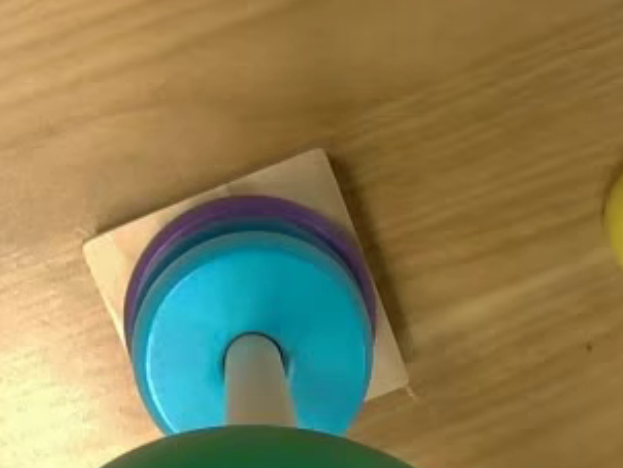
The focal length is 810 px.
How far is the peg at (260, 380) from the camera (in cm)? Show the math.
Actual size ≈ 1.3 cm
Opposite edges: (226, 382), (286, 379)
Size in the image = √((286 - 226)² + (382 - 379)²) = 60 px
Depth = focal length · actual size / size in the image = 810 · 1.3 / 60 = 17.6 cm
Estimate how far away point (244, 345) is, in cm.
19.9
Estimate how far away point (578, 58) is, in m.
0.273
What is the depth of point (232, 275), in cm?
20.3
